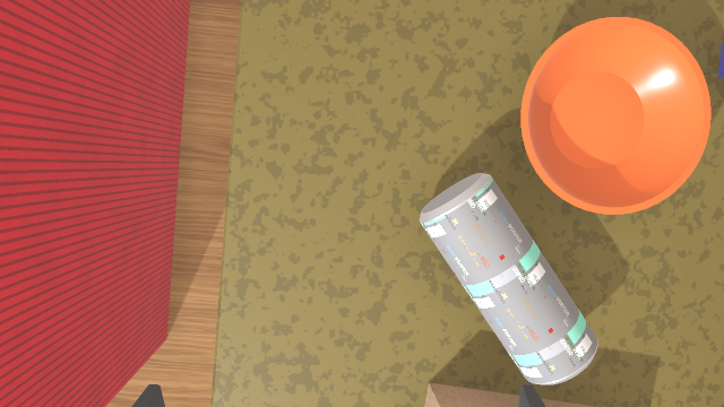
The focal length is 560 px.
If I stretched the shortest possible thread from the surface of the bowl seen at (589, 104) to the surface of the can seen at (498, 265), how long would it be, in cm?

2.5

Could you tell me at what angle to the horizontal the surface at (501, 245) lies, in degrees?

8

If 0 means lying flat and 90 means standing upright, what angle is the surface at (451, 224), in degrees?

31

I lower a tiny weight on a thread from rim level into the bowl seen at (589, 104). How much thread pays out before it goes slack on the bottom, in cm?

2.5

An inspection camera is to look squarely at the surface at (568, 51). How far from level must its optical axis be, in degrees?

41

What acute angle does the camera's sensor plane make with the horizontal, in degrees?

5

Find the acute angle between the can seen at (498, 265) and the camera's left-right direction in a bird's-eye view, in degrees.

56

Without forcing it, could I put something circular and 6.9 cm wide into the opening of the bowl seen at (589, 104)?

Yes.

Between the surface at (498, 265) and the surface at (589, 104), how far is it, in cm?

13.3

